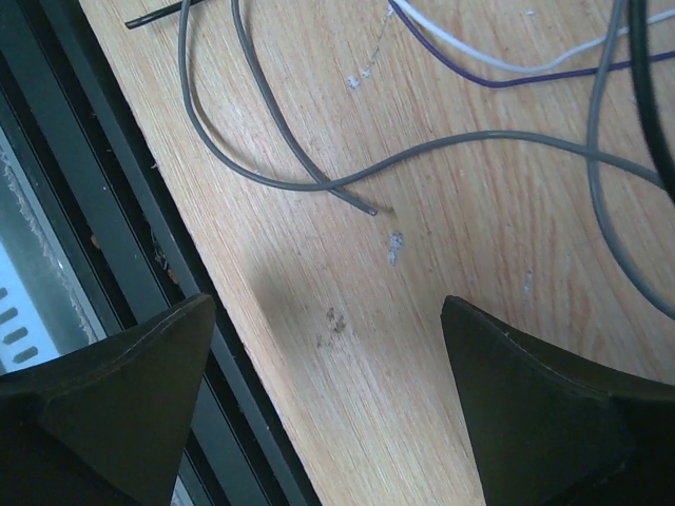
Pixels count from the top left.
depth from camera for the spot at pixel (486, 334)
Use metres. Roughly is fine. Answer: 0.11 m
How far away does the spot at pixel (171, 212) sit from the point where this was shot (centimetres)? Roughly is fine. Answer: 18 cm
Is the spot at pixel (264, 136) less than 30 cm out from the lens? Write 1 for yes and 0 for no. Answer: 1
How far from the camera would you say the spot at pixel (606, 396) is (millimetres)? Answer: 63 mm
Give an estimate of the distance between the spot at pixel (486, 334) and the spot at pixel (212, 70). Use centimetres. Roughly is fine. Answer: 14 cm
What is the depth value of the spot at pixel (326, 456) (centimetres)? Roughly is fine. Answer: 18 cm
